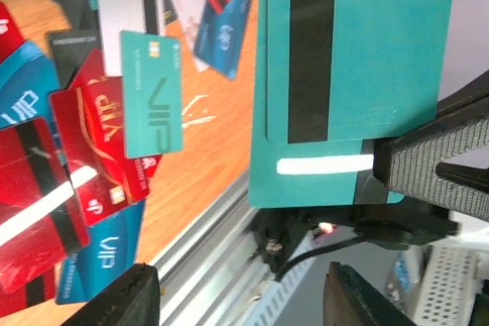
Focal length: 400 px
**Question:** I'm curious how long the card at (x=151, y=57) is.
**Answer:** 84 mm

